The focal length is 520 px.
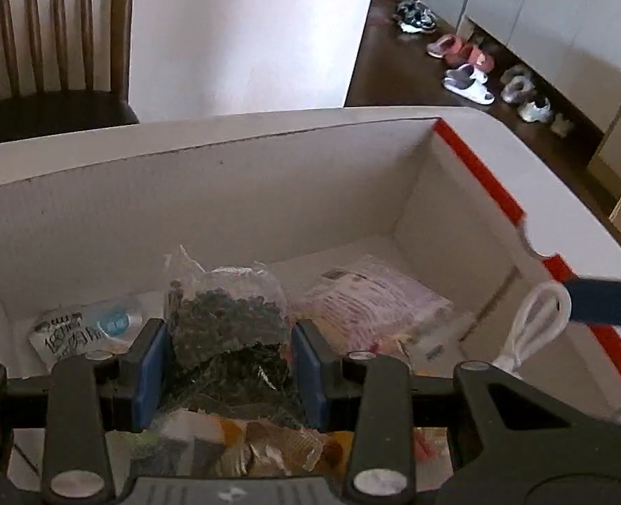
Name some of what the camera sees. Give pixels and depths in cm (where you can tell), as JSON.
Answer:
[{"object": "white printed packet", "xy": [70, 335], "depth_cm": 26.6}, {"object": "cable", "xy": [536, 325]}, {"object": "pink packet", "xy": [374, 300], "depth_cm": 27.3}, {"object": "wooden chair", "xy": [22, 24], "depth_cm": 81.2}]

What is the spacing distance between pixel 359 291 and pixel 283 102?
1.108 meters

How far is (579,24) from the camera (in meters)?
1.785

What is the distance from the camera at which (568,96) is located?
6.472 ft

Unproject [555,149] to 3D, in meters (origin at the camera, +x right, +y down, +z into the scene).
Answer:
(1.065, -0.410, 2.009)

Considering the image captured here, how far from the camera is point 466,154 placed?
0.977ft

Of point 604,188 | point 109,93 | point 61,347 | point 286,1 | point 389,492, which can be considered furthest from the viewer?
point 604,188

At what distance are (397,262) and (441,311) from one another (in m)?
0.094

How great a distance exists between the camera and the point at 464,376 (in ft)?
0.311

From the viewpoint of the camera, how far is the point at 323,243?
353mm

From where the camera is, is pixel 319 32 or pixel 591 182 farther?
pixel 591 182

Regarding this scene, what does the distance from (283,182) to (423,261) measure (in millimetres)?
126

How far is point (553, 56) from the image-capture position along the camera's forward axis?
77.54 inches

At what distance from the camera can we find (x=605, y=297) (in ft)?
0.568

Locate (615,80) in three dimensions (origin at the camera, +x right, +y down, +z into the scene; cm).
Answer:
(125.0, -63.7, 172.3)

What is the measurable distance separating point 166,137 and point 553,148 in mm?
2012

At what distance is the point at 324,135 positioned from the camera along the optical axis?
27.8 cm

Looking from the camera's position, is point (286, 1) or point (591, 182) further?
point (591, 182)
